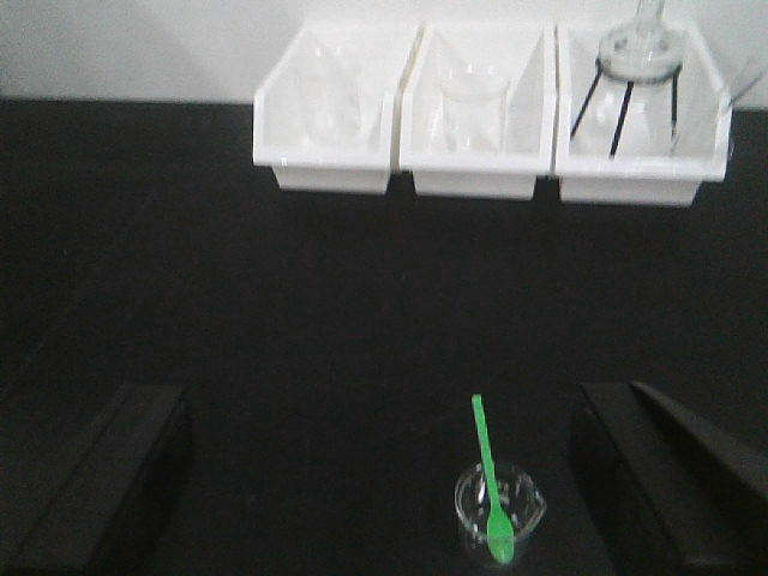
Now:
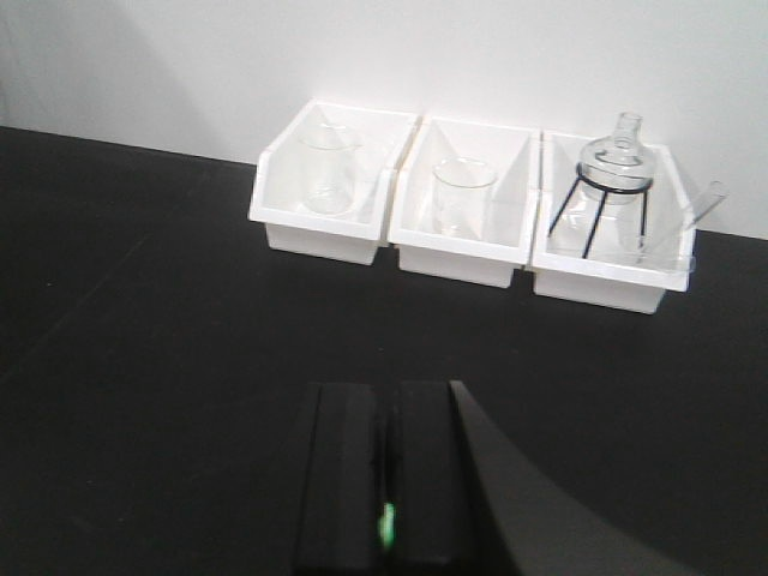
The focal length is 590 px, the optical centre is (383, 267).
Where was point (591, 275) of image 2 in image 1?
[620, 175]
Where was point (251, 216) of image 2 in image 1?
[255, 160]
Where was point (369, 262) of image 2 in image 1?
[383, 191]
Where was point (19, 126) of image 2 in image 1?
[15, 96]
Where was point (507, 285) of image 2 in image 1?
[530, 196]
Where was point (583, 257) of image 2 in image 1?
[611, 155]
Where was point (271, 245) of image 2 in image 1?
[281, 186]
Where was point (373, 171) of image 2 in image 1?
[378, 93]
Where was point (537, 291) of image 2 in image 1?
[563, 198]
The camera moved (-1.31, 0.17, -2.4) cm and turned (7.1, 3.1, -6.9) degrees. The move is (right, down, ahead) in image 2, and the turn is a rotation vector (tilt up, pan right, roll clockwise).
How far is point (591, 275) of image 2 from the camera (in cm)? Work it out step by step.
Same point in image 1: (620, 175)
Lens distortion: small
Corrected for the turn = (620, 175) rotated by (-7.1, -3.1, 6.9) degrees = (587, 276)
Parallax in x = 587 − 591 = -4 px, too small to triangulate
Depth by eye ≈ 61.8 cm
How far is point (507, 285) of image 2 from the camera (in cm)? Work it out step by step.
Same point in image 1: (530, 196)
Lens distortion: small
Corrected for the turn = (530, 196) rotated by (-7.1, -3.1, 6.9) degrees = (499, 286)
Parallax in x = 499 − 507 = -8 px, too small to triangulate
Depth by eye ≈ 67.5 cm
